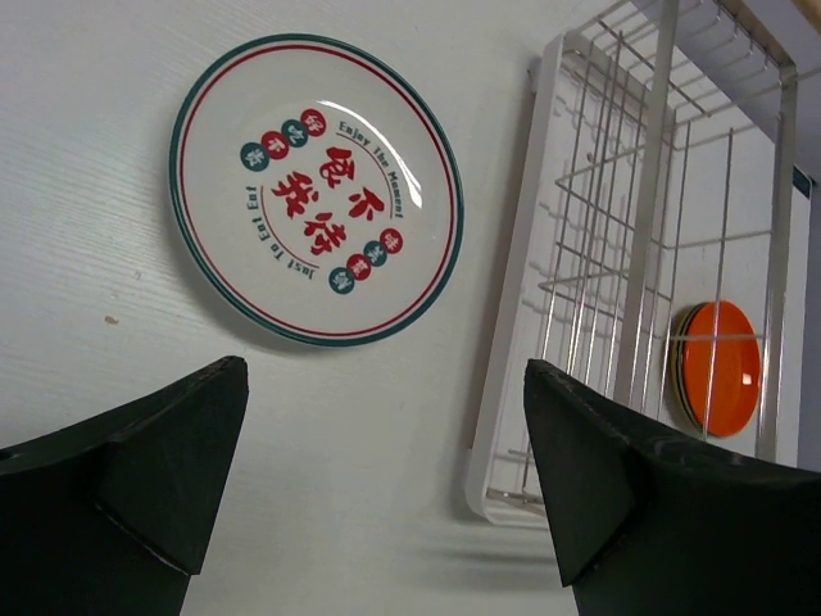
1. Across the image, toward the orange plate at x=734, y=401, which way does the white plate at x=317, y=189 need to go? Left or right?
right
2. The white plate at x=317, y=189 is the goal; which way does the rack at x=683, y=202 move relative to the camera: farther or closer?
closer
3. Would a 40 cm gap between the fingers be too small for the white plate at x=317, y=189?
nope
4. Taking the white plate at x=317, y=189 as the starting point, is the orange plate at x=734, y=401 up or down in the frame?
down
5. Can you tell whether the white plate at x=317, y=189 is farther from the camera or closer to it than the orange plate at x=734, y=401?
closer
